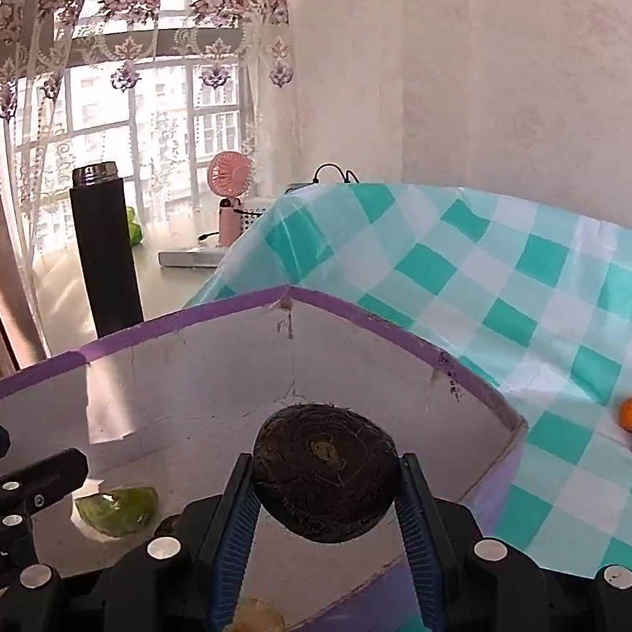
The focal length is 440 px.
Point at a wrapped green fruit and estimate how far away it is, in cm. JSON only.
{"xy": [119, 508], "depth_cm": 26.1}
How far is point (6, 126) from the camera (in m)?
0.584
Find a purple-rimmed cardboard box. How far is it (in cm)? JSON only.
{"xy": [364, 320], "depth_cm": 32.9}
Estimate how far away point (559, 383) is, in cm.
41.7
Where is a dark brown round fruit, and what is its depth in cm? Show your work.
Position in the image: (325, 473)
Opposite edges: (256, 439), (390, 505)
Size in the image = √((390 − 256)² + (505 − 439)²) = 149 px
Physical size ≈ 4.0 cm
Depth = focal length × physical size / size in the image = 440 × 4.0 / 149 = 11.8 cm
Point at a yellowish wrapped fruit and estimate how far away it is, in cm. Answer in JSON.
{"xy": [253, 622], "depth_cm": 20.5}
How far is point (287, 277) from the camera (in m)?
0.418
